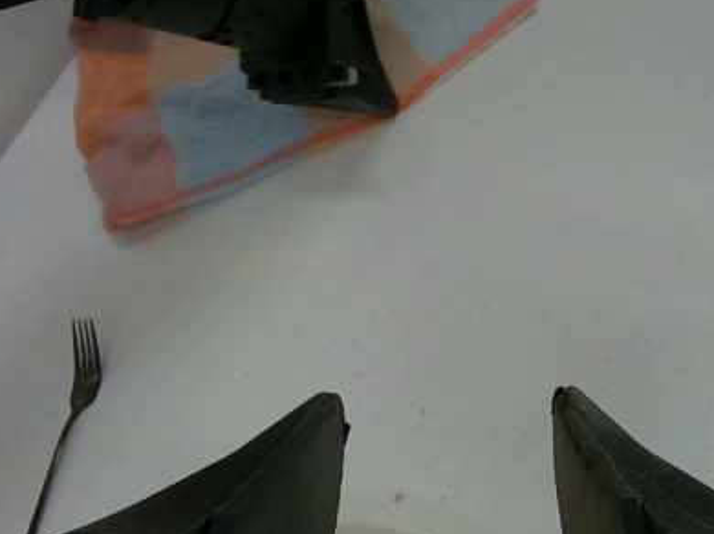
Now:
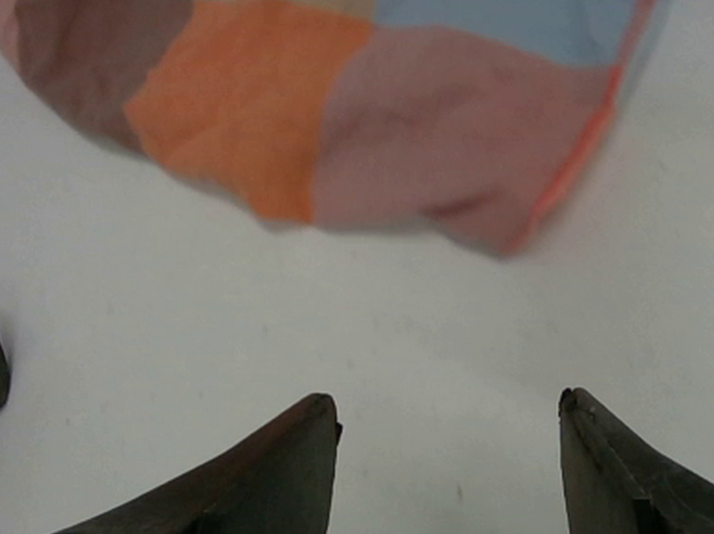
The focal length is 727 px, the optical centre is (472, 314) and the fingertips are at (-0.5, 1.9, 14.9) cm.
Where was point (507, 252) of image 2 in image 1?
[459, 264]
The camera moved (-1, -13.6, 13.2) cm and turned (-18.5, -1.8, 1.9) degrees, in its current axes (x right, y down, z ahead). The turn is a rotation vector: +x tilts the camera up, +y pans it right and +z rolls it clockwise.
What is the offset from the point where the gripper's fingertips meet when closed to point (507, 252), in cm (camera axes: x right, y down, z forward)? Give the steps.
Match in image 1: (459, 264)
Lens distortion: small
Corrected for the turn = (459, 264) rotated by (18.5, 1.8, -1.9) degrees = (476, 14)
Shift in y = 14 - 252 = -238 px
Pixels from centre = 14 - 314 = -300 px
Depth = (focal length · move down - pixels from centre · move ahead) / shift = (727 · (-13.6) - (-300) · 13.2) / (-238) = (-9887.2 - (-3960)) / (-238) = -5927.2 / (-238) = 24.9 cm
Right of the camera = (x - centre x) · depth / focal length = (507 - 472) · 24.9 / 727 = 1.2 cm
Down from the camera = (y - centre y) · depth / focal length = (252 - 314) · 24.9 / 727 = -2.1 cm
Offset = (right, down, depth) - fingertips = (1.2, -2.1, 24.9) - (-0.5, 1.9, 14.9) = (1.7, -4.0, 10.0) cm
Would the fingertips close on that exact spot? no
